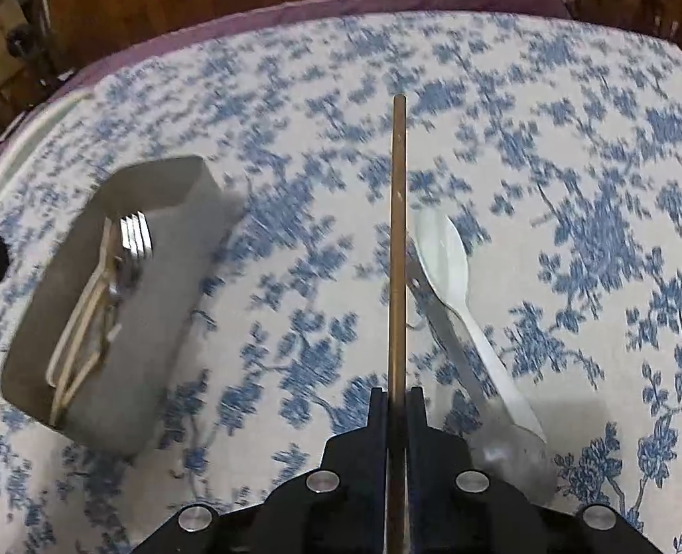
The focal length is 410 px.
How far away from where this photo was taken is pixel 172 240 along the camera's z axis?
24.0cm

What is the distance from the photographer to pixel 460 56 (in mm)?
406

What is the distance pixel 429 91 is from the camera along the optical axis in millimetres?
366

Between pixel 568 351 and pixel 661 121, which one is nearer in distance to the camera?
pixel 568 351

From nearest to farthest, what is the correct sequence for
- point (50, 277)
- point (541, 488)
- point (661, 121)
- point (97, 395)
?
1. point (541, 488)
2. point (97, 395)
3. point (50, 277)
4. point (661, 121)

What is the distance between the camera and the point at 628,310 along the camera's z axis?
0.197 m

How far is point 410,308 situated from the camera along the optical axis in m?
0.232

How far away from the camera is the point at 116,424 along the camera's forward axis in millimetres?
194

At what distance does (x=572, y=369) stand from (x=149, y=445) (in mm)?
248

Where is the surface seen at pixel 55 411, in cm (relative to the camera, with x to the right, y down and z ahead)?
(-21.5, 9.2, 23.5)

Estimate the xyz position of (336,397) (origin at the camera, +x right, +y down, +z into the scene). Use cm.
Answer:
(-0.3, 6.3, 21.0)

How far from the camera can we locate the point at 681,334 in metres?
0.178

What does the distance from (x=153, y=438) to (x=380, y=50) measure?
46.7 cm

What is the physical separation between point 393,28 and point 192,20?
1.110m

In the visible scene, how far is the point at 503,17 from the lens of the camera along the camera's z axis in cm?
47.3

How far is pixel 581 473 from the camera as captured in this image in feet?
0.509

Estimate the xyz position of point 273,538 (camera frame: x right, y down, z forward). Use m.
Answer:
(-0.013, 0.046, 0.061)

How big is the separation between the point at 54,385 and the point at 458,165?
357mm

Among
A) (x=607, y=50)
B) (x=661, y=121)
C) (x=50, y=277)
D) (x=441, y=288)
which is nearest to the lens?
(x=441, y=288)

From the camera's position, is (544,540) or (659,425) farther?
(659,425)

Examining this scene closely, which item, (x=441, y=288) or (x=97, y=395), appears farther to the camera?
(x=441, y=288)

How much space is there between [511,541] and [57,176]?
64.0 cm

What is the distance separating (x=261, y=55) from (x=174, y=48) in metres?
0.796
